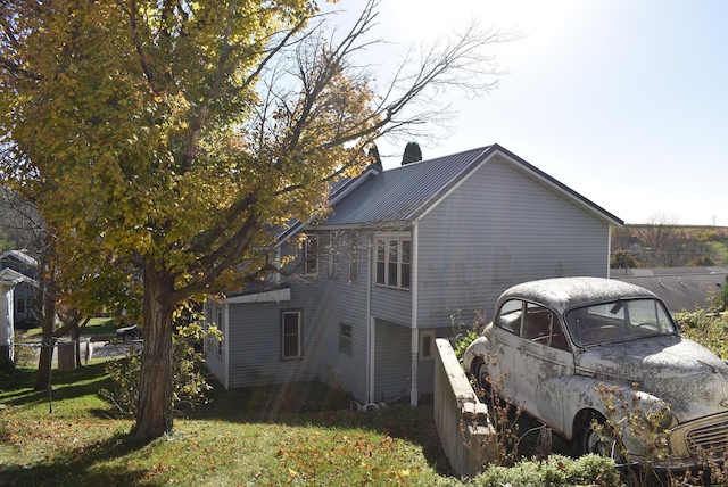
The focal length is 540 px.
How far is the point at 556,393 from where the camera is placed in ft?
22.4

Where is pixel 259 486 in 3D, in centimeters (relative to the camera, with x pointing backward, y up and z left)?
(-653, -291, 125)

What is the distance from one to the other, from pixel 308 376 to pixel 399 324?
5.14 m

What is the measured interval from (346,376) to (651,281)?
55.3 ft

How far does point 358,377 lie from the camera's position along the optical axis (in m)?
18.0

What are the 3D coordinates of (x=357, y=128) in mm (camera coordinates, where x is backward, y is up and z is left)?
(-9367, 1986, 108)

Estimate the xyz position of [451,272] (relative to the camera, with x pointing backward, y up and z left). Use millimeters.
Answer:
(-15922, -848, -2544)

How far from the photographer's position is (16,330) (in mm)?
34500

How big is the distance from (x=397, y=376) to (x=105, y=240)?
12.6 meters

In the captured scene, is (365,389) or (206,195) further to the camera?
(365,389)

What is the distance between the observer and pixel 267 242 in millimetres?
10195

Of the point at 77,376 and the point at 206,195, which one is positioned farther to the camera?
the point at 77,376

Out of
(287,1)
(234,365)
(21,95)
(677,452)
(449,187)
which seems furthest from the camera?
(234,365)

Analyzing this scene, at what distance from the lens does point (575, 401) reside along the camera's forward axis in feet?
21.1

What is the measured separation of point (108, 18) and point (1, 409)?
12.0m

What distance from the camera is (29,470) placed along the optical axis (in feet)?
25.0

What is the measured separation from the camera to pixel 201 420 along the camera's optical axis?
44.0 ft

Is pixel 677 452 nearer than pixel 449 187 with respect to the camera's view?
Yes

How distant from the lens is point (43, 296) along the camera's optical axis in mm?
20547

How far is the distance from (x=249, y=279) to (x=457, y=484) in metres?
5.34

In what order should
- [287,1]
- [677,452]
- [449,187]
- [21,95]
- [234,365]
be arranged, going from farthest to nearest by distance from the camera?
1. [234,365]
2. [449,187]
3. [287,1]
4. [21,95]
5. [677,452]

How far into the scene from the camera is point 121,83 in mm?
6961

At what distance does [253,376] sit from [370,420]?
9.25 m
